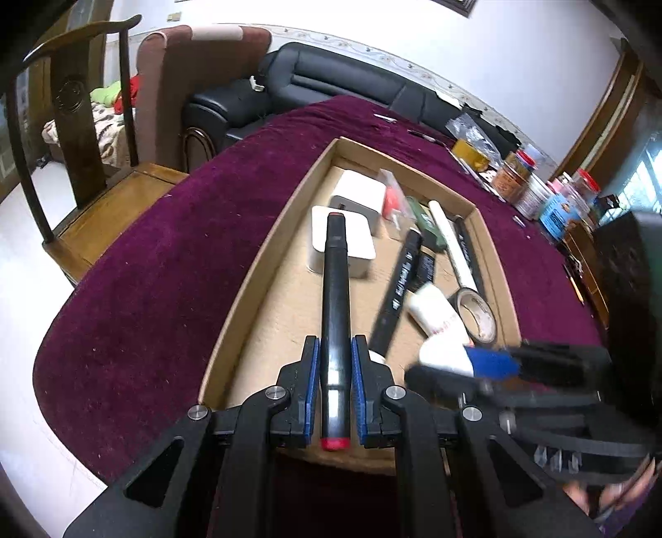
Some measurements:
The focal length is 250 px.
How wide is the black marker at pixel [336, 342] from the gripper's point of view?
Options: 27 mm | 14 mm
14 mm
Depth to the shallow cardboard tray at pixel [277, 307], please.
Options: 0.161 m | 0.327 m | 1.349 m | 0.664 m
0.161 m
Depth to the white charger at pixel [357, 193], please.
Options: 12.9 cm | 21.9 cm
21.9 cm
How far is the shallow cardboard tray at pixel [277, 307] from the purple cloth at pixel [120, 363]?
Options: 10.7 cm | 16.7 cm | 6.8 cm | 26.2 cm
10.7 cm
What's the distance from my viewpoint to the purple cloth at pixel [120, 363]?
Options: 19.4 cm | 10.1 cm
10.1 cm
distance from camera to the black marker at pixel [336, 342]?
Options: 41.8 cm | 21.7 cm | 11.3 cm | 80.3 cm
11.3 cm
